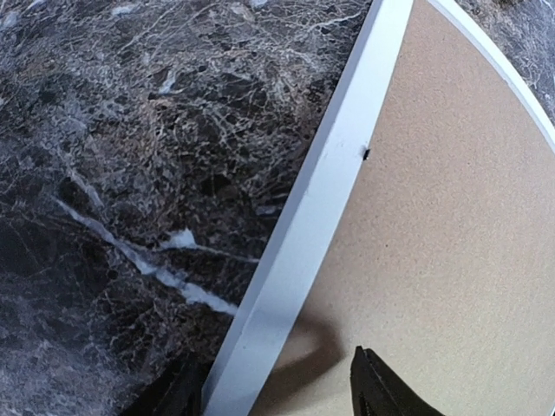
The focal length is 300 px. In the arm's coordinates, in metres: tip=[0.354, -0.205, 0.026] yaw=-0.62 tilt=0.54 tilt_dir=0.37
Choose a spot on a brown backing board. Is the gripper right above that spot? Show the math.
Brown backing board: pixel (436, 277)
Spot straight below the gripper: (272, 361)
Offset right in the picture ≈ 0.076 m
Offset up in the picture ≈ 0.022 m
Picture right, in the arm's axes = (cos(yaw), sin(yaw)) = (cos(-0.62), sin(-0.62)) = (0.814, -0.581)
Picture up, in the arm's axes = (-sin(yaw), cos(yaw)) = (0.581, 0.814)
Move = offset right × picture right + offset up × picture up = 0.076 × (0.814, -0.581) + 0.022 × (0.581, 0.814) = (0.075, -0.026) m
Goal = tip + move = (0.354, -0.205) + (0.075, -0.026) = (0.429, -0.231) m
Length of the move = √(0.075² + (-0.026)²) = 0.079 m
Lined up (within 0.02 m)? 0.079 ≥ 0.02, so no
